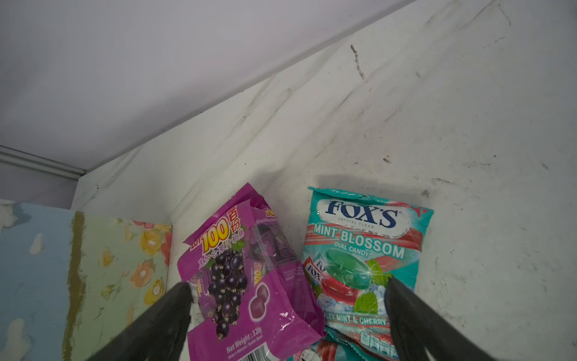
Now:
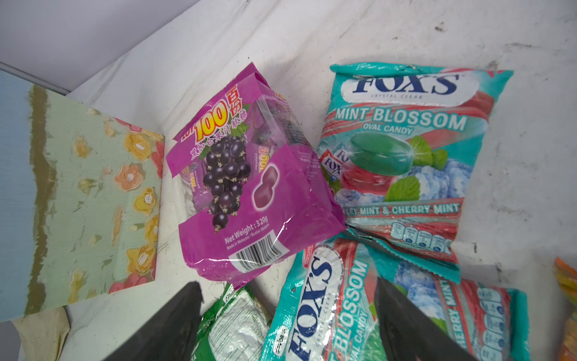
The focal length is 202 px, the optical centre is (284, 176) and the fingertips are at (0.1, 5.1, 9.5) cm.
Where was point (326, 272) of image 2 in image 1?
out of view
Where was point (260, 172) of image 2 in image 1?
[255, 286]
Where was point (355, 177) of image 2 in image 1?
[331, 285]
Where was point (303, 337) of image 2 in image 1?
out of view
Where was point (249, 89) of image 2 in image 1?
[245, 215]
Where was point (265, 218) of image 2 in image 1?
[259, 329]
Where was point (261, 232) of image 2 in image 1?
[257, 342]
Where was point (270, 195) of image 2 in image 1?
[262, 309]
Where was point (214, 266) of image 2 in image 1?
out of view
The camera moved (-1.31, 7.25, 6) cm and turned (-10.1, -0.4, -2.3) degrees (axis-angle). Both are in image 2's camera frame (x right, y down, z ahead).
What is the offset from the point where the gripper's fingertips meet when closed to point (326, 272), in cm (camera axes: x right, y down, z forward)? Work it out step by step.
In image 1: out of view, so can't triangulate
Depth ≈ 16.7 cm
Right of the camera ≈ 3.5 cm
Down from the camera ≈ 7.4 cm
From the fingertips = (right, down, depth) - fingertips = (3.5, 7.4, 16.7) - (0.1, 5.1, 9.5) = (3.4, 2.3, 7.2) cm
Between the fingers? no
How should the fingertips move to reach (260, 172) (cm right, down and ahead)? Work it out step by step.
In image 1: (255, 286)
Lens distortion: small, but non-square pixels can throw off triangulation
Depth ≈ 17.5 cm
Right of the camera = (x - centre x) * depth / focal length = (260 - 284) * 17.5 / 202 = -2.1 cm
Down from the camera = (y - centre y) * depth / focal length = (172 - 176) * 17.5 / 202 = -0.3 cm
From the fingertips = (right, down, depth) - fingertips = (-2.1, -0.3, 17.5) - (0.1, 5.1, 9.5) = (-2.2, -5.4, 8.0) cm
Between the fingers? no
